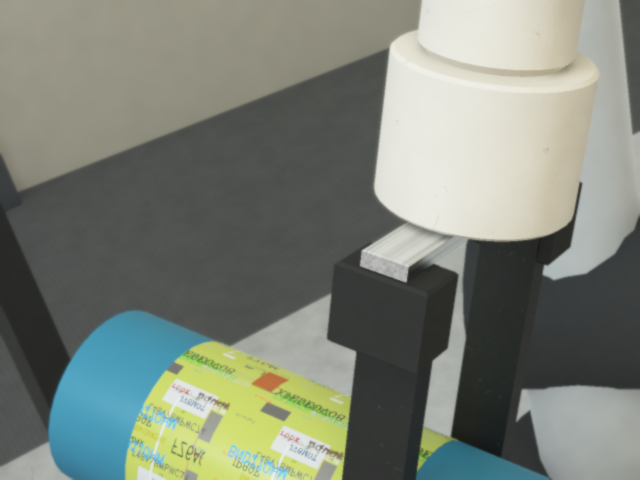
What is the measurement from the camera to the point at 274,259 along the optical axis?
293.0 centimetres

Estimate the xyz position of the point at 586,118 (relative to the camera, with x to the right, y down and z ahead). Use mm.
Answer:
(80, -37, 385)

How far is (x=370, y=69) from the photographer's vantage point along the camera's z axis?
3644 mm

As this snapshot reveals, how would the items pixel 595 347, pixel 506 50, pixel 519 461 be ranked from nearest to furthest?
pixel 506 50
pixel 595 347
pixel 519 461

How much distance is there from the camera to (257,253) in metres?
2.969

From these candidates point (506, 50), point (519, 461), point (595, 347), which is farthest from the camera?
point (519, 461)

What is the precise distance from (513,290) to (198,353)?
0.128m

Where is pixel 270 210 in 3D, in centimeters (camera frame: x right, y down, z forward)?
(-12.1, -7.2, 311.9)

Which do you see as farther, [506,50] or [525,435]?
[525,435]

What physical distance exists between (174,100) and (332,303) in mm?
3248

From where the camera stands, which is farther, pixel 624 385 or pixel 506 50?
pixel 624 385

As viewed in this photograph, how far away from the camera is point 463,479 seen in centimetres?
44.3

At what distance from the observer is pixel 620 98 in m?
0.714

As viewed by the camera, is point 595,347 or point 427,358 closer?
point 427,358

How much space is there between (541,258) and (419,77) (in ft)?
0.349

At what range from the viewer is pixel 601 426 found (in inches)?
31.17

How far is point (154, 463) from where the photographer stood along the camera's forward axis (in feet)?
1.586

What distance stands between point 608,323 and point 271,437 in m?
0.323

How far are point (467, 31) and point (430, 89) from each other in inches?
0.78

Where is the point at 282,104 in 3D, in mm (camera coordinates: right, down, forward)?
(-106, -382, 3594)

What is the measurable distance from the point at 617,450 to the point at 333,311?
46.9cm

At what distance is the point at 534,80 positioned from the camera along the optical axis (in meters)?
0.373

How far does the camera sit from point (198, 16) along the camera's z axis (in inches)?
137.54
